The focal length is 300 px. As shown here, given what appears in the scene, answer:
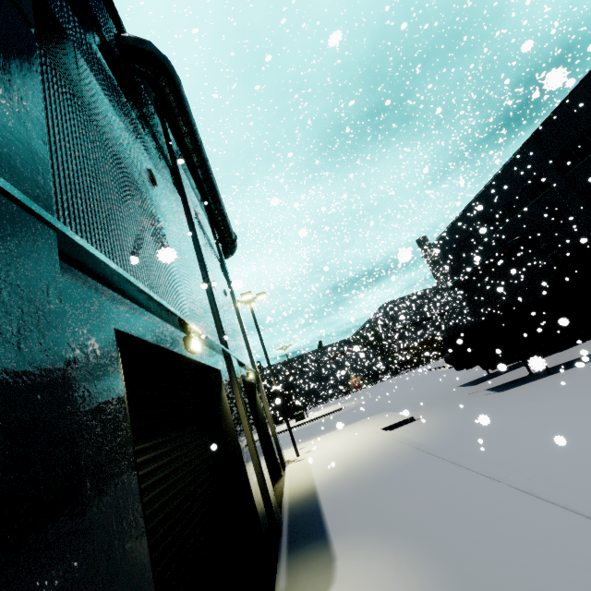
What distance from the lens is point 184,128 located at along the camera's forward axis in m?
11.0

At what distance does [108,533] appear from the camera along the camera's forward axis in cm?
214

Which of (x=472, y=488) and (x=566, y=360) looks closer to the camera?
(x=472, y=488)

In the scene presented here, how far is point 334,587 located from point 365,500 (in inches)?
126

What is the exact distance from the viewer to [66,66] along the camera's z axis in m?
4.23

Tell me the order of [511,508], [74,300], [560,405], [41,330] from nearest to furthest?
[41,330]
[74,300]
[511,508]
[560,405]

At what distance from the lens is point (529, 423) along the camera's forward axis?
969cm

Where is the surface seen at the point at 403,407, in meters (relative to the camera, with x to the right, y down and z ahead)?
(7.83, 8.17, 21.52)

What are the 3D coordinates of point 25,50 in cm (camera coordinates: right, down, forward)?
(-254, -230, 278)

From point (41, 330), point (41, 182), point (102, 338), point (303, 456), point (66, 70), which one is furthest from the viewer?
point (303, 456)

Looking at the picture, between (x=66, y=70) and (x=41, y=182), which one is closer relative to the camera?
(x=41, y=182)

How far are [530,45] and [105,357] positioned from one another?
5.59 m

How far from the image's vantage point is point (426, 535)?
5.43 metres

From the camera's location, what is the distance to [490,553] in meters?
4.42

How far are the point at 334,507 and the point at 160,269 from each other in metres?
7.69

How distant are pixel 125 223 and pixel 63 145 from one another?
1273 mm

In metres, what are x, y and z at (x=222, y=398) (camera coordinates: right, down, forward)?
(-1.89, 2.65, 7.60)

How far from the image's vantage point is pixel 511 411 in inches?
457

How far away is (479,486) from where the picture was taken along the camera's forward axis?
6418 millimetres

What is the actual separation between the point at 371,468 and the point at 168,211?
10.4 meters

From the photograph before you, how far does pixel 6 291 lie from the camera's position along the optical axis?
168 centimetres

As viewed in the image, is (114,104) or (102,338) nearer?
(102,338)

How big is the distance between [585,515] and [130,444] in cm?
643
